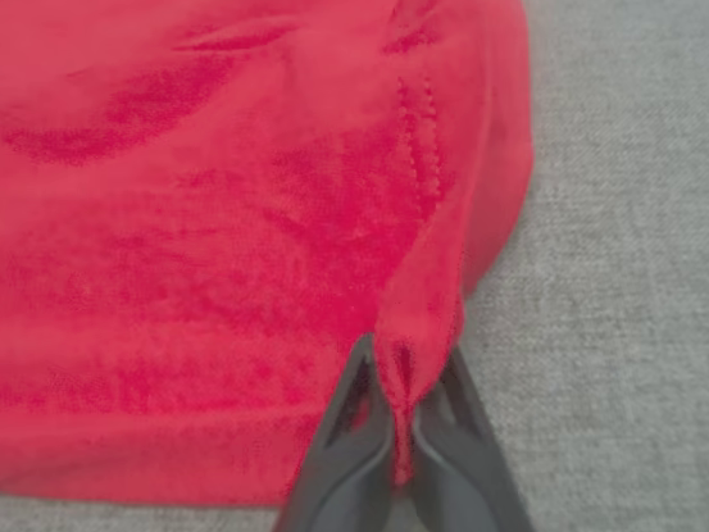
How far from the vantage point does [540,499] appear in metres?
0.09

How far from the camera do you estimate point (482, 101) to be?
12.2 cm

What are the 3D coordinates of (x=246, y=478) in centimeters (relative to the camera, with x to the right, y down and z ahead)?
(-1.6, 3.2, 9.4)

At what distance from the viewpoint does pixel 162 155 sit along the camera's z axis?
0.424 feet

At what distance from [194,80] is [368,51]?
3.8 centimetres

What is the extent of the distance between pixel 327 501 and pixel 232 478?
0.096 feet

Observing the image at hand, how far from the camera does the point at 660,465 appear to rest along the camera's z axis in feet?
0.28

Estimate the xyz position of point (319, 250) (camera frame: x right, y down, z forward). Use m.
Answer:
(-0.006, -0.003, 0.110)

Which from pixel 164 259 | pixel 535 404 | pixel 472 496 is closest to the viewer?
pixel 472 496

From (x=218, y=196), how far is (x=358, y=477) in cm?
6.6

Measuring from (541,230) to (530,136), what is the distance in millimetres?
22

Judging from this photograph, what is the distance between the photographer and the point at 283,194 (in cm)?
11.8

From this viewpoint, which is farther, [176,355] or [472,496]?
[176,355]

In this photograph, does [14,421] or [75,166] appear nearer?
[14,421]

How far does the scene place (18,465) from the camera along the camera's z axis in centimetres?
10.0

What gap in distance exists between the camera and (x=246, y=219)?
117mm

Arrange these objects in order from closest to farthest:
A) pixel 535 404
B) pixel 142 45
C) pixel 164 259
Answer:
pixel 535 404
pixel 164 259
pixel 142 45

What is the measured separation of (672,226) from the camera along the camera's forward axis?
0.11 meters

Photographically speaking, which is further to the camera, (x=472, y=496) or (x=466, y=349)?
(x=466, y=349)

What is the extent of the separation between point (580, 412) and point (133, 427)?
0.07 meters

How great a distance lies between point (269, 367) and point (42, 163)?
0.233 ft

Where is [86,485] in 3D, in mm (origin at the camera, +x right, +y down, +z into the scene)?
(-41, 34, 98)

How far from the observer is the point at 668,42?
136mm
